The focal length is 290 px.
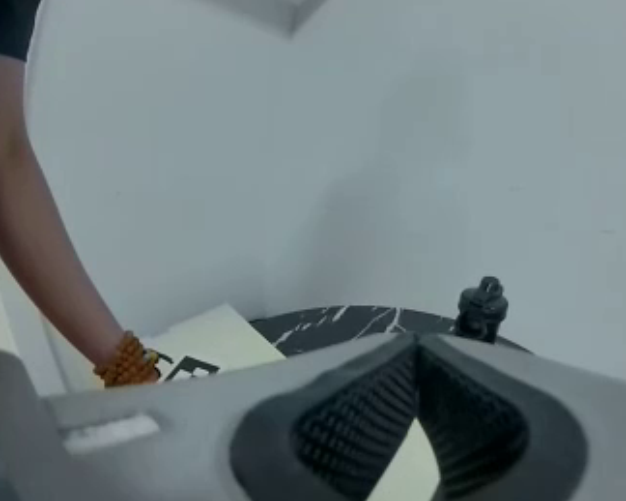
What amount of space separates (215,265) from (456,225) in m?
1.017

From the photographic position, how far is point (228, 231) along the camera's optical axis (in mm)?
1329

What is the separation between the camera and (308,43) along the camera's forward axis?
3.521ft

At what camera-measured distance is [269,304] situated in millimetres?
1552

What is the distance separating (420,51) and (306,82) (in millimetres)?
521

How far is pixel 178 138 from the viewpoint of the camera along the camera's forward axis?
41.24 inches

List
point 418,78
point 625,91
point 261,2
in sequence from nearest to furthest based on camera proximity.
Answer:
point 625,91 < point 418,78 < point 261,2

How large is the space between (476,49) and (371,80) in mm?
383

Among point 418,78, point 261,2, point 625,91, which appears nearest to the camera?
point 625,91

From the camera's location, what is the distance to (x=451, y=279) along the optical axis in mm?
852

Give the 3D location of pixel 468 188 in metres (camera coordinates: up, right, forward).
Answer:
(0.174, 0.448, 0.752)

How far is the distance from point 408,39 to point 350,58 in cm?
24.5

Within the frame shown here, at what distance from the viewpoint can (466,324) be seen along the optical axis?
1.516 ft

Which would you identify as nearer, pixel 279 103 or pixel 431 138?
pixel 431 138

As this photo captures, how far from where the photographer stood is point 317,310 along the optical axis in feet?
2.608

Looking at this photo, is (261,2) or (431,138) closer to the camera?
(431,138)

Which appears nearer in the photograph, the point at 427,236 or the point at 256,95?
the point at 427,236

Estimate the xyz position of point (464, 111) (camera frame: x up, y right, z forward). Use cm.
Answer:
(40.6, 42.9, 70.4)

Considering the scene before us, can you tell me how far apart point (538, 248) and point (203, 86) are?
1278 millimetres

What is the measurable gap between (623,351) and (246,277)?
1.500m

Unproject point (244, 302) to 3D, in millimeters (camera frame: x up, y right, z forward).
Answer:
(-255, -337, 1501)

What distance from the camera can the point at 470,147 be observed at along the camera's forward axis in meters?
0.719

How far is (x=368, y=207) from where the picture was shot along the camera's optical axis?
101.9 cm
